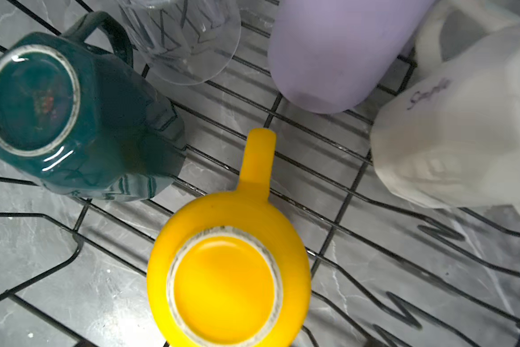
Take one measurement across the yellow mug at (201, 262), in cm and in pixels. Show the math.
Physical span ≈ 7.3 cm
Opposite edges: (147, 277), (299, 237)
Span in the image = √((299 - 147)² + (277 - 237)²) = 157 px
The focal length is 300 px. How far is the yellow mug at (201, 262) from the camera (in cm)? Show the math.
Distance from the camera = focal length × physical span / span in the image = 300 × 7.3 / 157 = 13.9 cm
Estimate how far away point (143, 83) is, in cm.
17.7
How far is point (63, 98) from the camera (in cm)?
12.7
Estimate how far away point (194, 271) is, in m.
0.134
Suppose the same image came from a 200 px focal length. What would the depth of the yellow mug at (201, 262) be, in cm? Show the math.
Distance from the camera = focal length × physical span / span in the image = 200 × 7.3 / 157 = 9.3 cm
